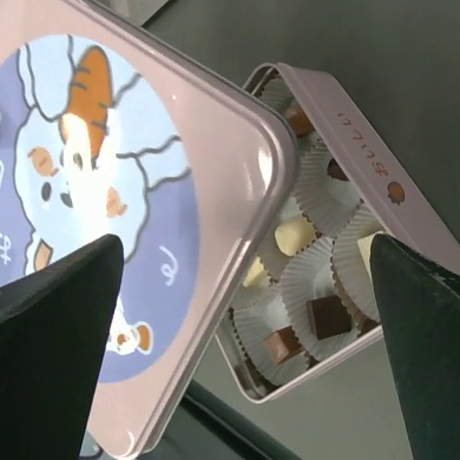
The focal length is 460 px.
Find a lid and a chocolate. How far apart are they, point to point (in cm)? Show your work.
Lid: pixel (113, 136), depth ≈ 19.3 cm
Chocolate: pixel (329, 315), depth ≈ 31.9 cm
Offset in the image plane ≈ 15.7 cm
Depth offset = 31.9 − 19.3 = 12.6 cm
Distance = √(offset in the image plane² + depth offset²) = √(15.7² + 12.6²) = 20.1 cm
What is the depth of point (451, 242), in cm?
27.1
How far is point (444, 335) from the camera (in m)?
0.092
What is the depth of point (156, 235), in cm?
18.6
